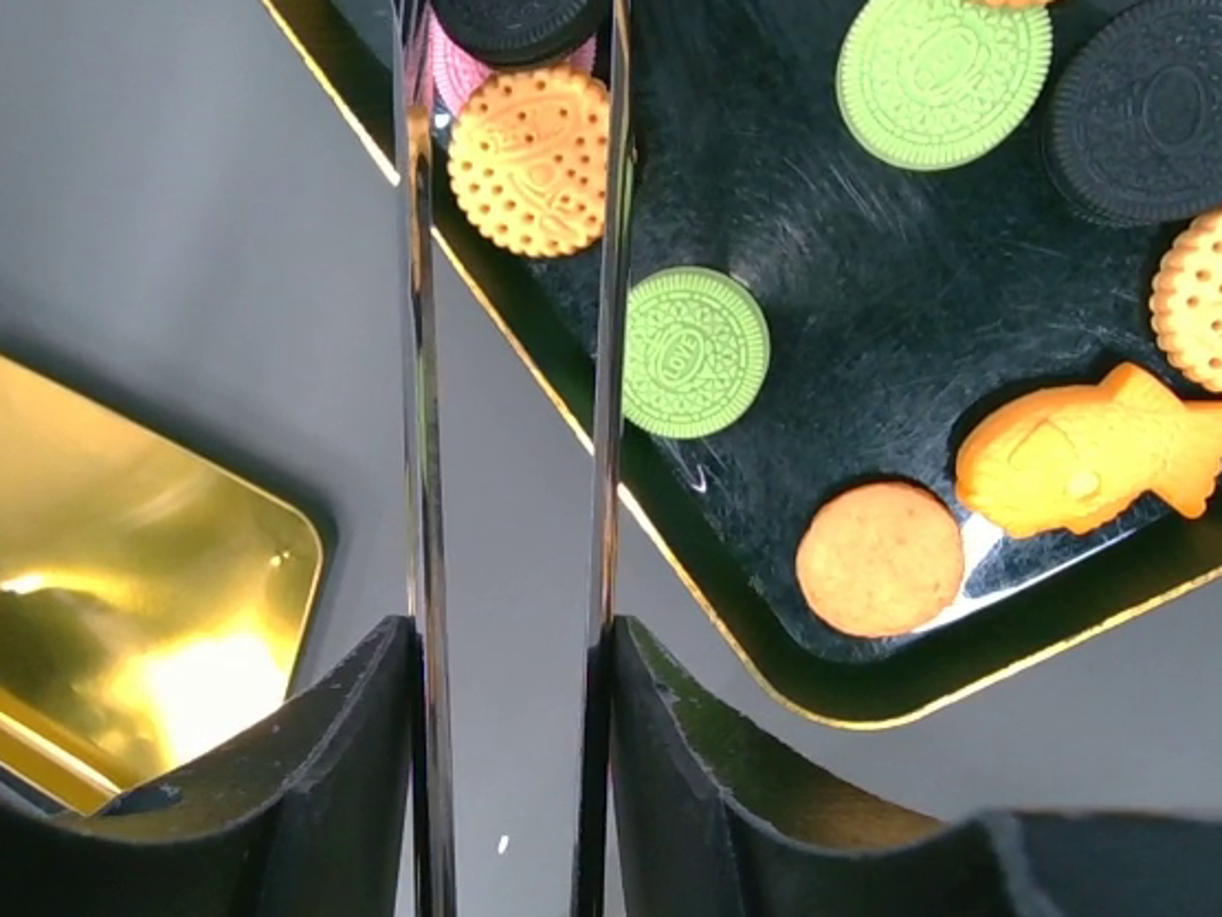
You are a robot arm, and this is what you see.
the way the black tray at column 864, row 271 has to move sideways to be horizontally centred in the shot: left.
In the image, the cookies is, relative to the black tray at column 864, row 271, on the left.
